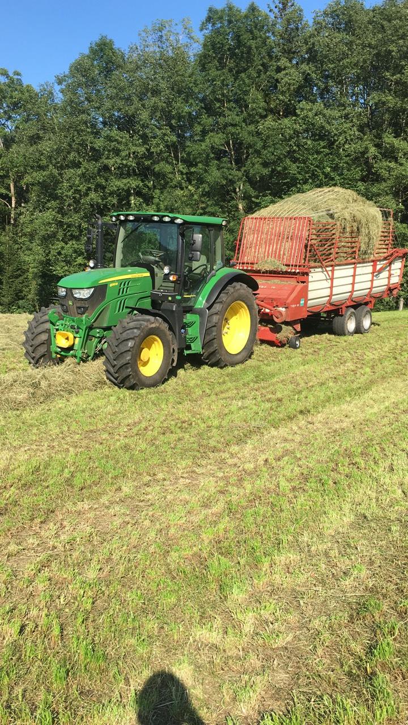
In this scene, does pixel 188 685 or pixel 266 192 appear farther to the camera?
pixel 266 192

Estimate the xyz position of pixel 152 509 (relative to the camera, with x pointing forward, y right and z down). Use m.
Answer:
(3.77, -0.39, 1.10)

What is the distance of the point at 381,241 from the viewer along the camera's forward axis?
37.5 ft

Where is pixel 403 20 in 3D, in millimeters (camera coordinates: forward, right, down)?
(23391, 9278, -15911)

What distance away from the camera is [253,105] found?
920 inches

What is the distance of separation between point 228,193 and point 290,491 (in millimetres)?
21980

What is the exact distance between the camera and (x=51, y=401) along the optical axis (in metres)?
5.96

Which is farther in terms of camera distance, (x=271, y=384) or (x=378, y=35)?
(x=378, y=35)

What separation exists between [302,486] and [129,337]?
9.57ft

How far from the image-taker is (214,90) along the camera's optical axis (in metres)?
24.1

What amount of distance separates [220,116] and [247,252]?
1693 cm

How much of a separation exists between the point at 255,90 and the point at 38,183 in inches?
439

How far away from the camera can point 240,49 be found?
81.5 feet

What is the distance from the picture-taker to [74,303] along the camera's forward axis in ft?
21.1

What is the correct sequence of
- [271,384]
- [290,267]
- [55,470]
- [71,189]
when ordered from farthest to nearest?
[71,189]
[290,267]
[271,384]
[55,470]

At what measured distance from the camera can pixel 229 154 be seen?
24266 millimetres

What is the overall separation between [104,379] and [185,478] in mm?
2539

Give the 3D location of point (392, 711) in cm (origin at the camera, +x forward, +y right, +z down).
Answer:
(213, 80, 147)

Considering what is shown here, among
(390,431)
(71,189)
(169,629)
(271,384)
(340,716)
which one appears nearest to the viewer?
(340,716)

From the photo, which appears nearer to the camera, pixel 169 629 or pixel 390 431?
pixel 169 629

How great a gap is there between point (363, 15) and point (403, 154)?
8884mm

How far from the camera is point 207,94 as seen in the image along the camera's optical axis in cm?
2405

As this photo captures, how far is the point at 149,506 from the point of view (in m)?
3.83
